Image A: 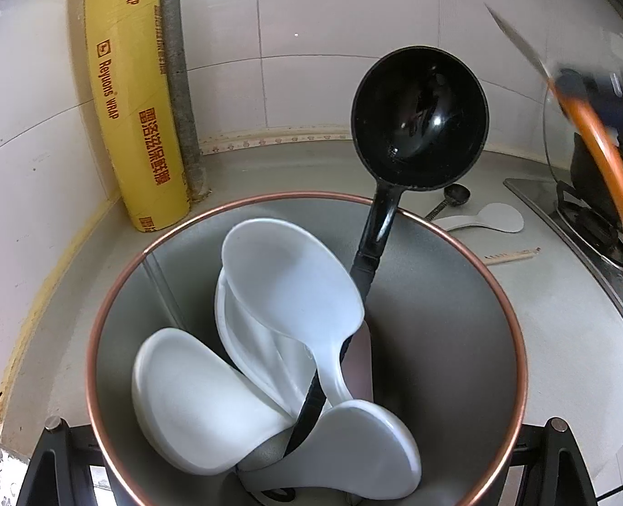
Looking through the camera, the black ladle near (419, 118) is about 7.6 cm away.
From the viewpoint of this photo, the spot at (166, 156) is 28.2 cm away.
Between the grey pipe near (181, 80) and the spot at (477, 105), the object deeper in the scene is the grey pipe near (181, 80).
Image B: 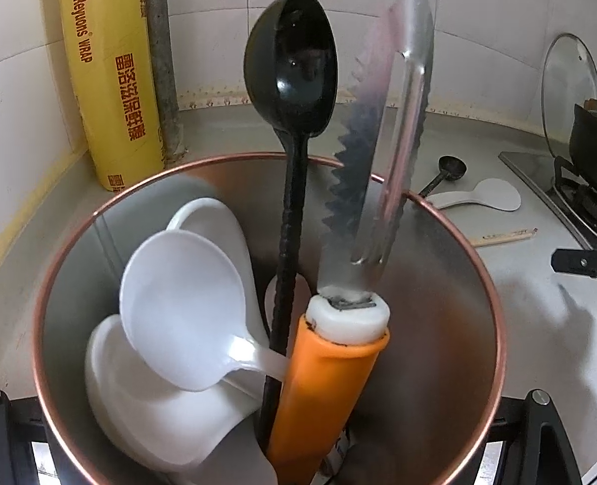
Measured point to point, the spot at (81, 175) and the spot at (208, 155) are 16.5 cm apart.
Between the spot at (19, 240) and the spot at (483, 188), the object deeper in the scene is the spot at (483, 188).
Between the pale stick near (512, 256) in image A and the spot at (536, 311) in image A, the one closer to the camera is the spot at (536, 311) in image A.
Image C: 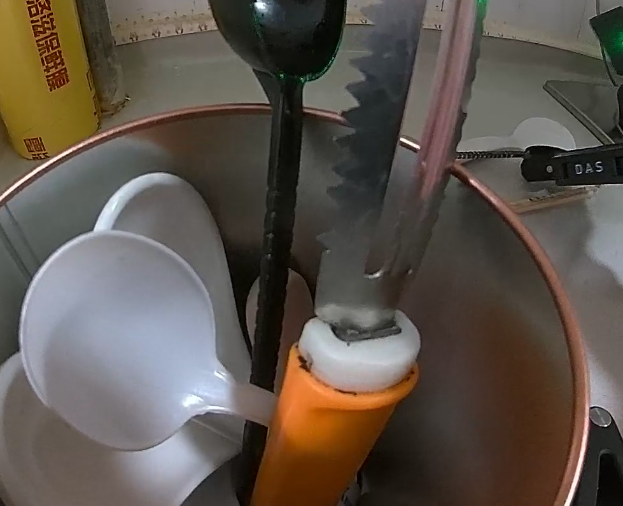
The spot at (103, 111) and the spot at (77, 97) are 6.0 cm apart.
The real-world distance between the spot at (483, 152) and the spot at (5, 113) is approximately 40.2 cm.
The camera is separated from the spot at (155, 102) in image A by 24.1 cm.
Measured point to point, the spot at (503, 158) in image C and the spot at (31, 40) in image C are 39.2 cm apart.
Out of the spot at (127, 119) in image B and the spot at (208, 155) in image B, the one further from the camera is the spot at (208, 155) in image B.
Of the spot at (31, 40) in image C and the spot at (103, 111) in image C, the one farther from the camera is the spot at (103, 111) in image C.
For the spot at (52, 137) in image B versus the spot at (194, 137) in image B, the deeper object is the spot at (194, 137) in image B.
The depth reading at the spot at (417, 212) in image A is 34.4 cm.
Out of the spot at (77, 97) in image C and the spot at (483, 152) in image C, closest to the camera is the spot at (77, 97) in image C.
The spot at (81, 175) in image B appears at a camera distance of 27.3 cm.
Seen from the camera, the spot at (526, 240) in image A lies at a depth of 30.6 cm.
